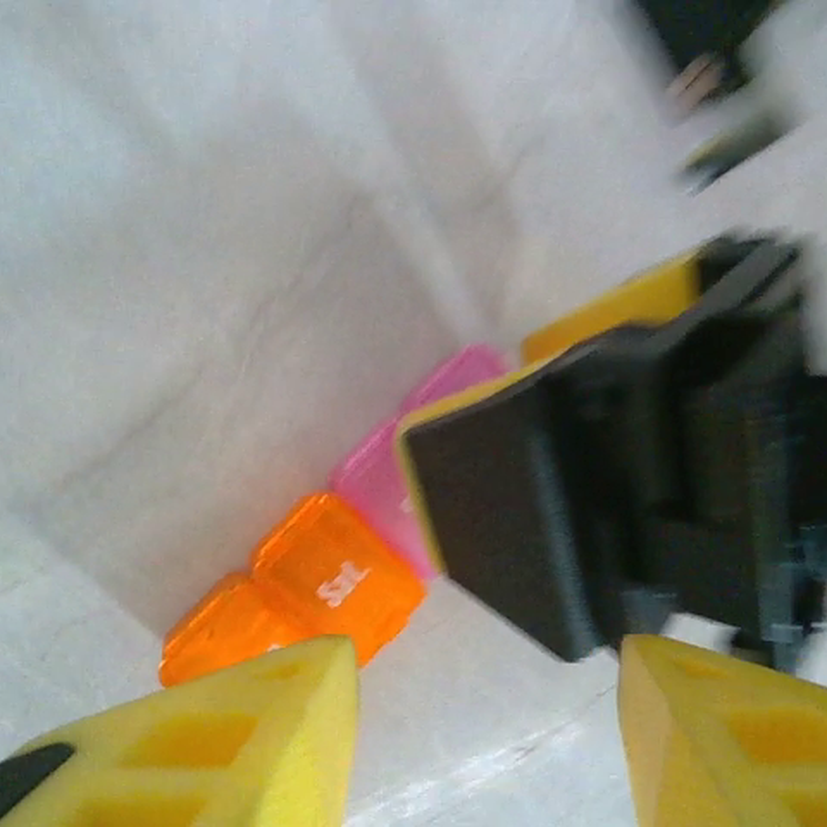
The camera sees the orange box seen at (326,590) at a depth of 0.163 metres.
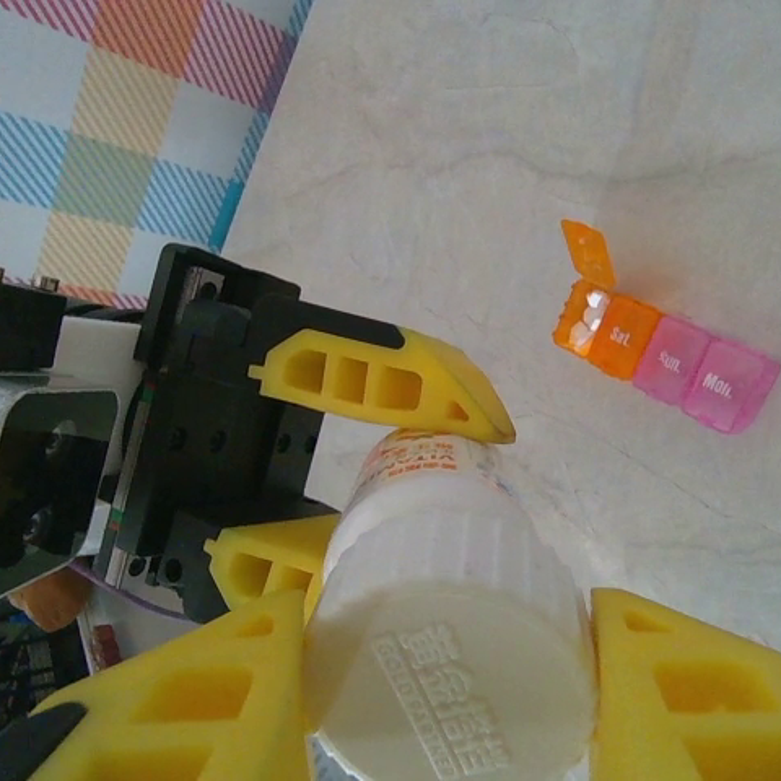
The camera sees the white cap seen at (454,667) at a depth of 0.081 metres.
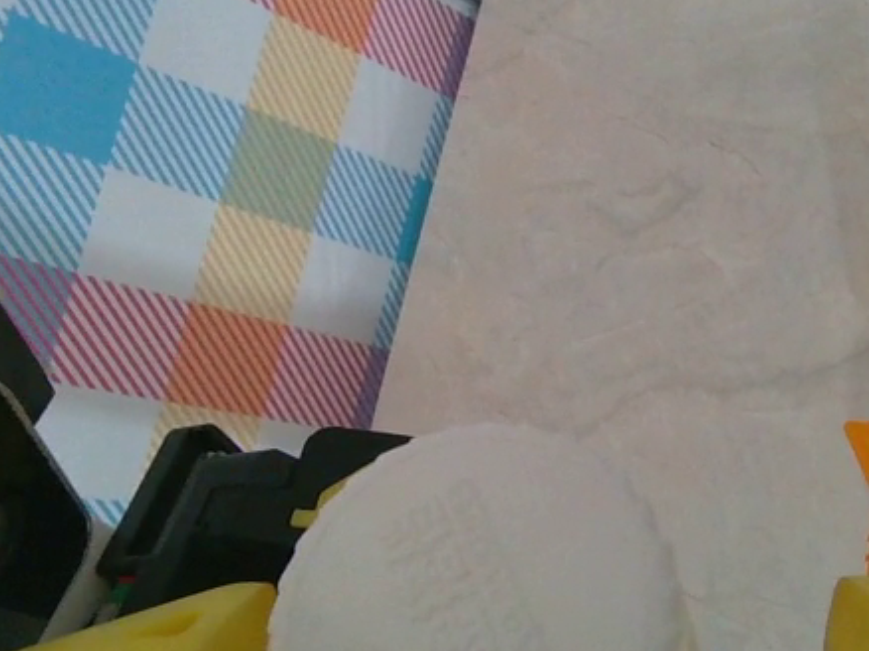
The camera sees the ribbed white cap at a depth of 0.073 metres.
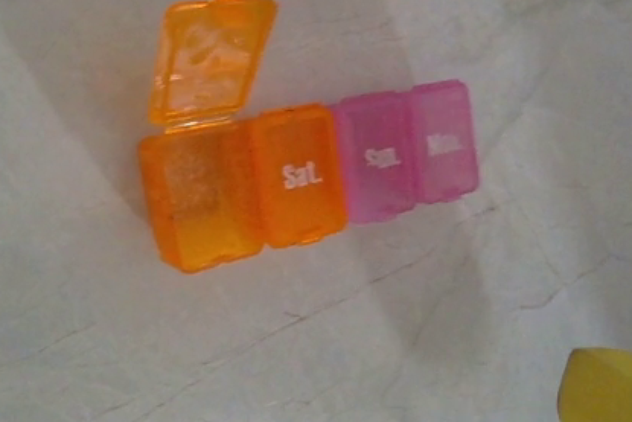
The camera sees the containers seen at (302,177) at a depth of 0.175 metres.
